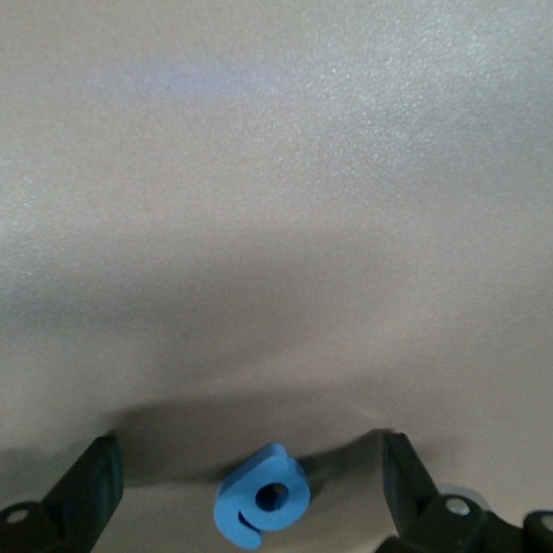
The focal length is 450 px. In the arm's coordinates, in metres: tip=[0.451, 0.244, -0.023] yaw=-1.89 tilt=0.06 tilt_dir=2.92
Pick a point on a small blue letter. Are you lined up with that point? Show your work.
Small blue letter: pixel (263, 510)
Where the gripper would land: (253, 440)
Offset right in the image: about 0.004 m
Offset up in the image: about -0.011 m
Image right, in the arm's axes = (cos(yaw), sin(yaw)) = (cos(-1.89), sin(-1.89)) = (-0.314, -0.949)
Image up, in the arm's axes = (-sin(yaw), cos(yaw)) = (0.949, -0.314)
Move = offset right * image right + offset up * image up = 0.004 * (-0.314, -0.949) + (-0.011) * (0.949, -0.314) = (-0.012, 0.000) m
Goal = tip + move = (0.451, 0.244) + (-0.012, 0.000) = (0.439, 0.244) m
Distance to move = sqrt((-0.012)^2 + 0.000^2) = 0.012 m
Lined up (within 0.02 m)? 0.012 < 0.02, so yes
